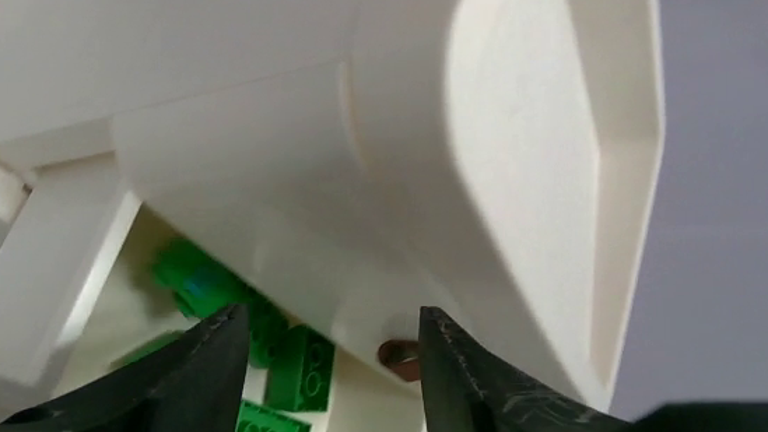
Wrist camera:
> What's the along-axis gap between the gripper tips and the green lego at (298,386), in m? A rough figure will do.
approximately 0.05 m
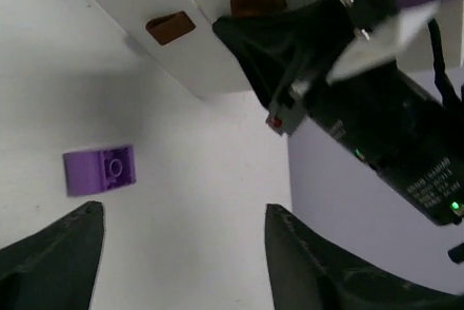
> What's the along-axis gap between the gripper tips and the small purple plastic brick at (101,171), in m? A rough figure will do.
approximately 0.10 m
